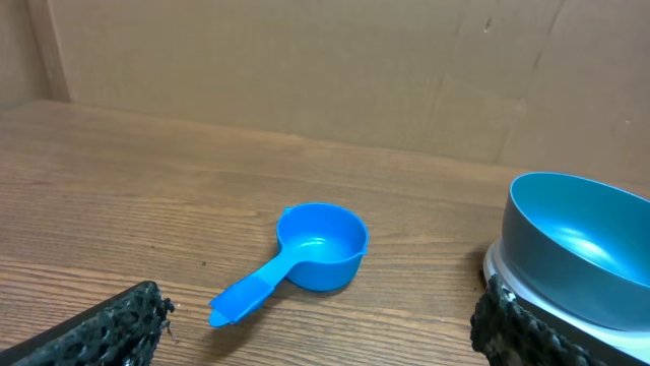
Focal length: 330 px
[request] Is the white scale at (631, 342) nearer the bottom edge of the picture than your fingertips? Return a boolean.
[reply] True.
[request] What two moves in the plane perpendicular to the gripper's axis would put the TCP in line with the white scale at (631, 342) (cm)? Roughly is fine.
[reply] The gripper should go 24 cm to the right and 15 cm down.
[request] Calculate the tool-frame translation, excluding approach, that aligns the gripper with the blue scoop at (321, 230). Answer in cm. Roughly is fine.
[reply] The alignment correction needed for the blue scoop at (321, 230) in the gripper frame is 1 cm to the left and 13 cm down.
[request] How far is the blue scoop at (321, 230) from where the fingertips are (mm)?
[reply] Around 255 mm, I'd say.
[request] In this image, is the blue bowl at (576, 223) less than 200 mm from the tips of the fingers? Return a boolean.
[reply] False
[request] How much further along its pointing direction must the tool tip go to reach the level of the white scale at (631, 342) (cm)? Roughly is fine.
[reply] About 11 cm, forward only.
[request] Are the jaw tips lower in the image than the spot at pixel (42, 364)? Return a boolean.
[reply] False.
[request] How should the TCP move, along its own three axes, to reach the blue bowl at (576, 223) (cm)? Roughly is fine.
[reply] The TCP reaches the blue bowl at (576, 223) after a tool-frame translation of 27 cm to the right, 12 cm down and 23 cm forward.
